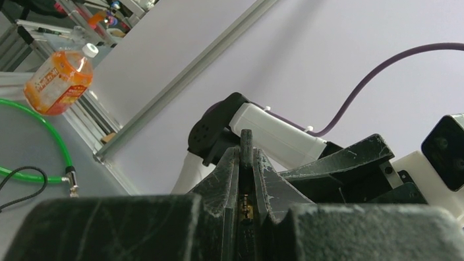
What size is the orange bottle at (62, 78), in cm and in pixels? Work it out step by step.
Physical size: about 20.3 cm
Edge pixels: (33, 108), (95, 46)
Size in pixels = sqrt((95 - 33)^2 + (108 - 46)^2) = 88 px
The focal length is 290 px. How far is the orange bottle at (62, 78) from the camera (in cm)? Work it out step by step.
Distance = focal length * physical size / size in pixels = 290 * 20.3 / 88 = 66.9 cm
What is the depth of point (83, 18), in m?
1.281
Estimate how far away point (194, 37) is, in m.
0.835
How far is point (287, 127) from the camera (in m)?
0.396
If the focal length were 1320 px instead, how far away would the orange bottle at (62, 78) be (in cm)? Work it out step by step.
Distance = focal length * physical size / size in pixels = 1320 * 20.3 / 88 = 304.5 cm
